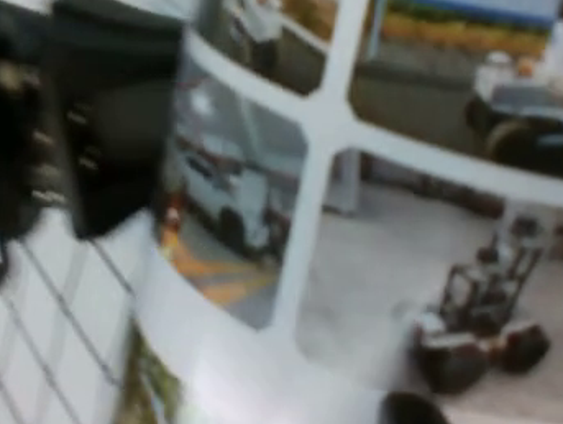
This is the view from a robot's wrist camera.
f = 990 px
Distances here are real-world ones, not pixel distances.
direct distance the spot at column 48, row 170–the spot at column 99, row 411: 8.4 in.
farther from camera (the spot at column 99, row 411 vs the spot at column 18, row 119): The spot at column 99, row 411.
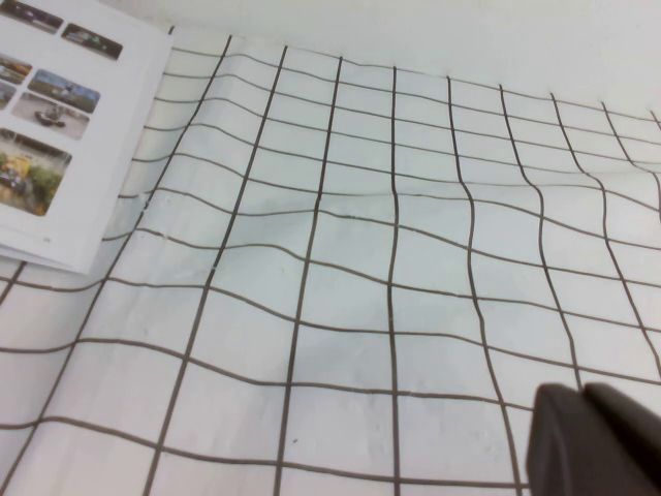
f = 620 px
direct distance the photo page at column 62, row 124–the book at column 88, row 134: 0.7 in.
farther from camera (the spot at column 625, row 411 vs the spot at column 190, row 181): The spot at column 190, row 181.
